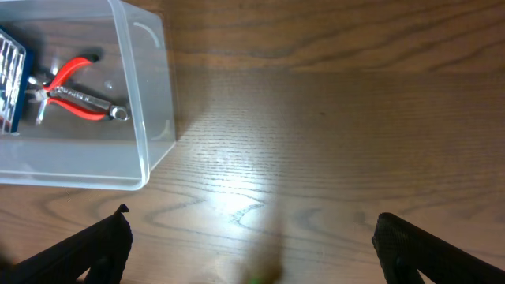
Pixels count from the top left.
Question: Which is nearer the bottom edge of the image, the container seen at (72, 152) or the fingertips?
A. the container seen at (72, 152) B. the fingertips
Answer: B

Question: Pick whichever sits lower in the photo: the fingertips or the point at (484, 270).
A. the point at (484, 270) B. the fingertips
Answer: A

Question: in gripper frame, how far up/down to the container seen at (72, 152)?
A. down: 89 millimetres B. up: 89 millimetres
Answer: A

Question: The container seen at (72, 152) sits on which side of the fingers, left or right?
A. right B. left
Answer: B

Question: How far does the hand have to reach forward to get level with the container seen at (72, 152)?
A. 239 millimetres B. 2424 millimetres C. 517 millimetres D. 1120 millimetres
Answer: A

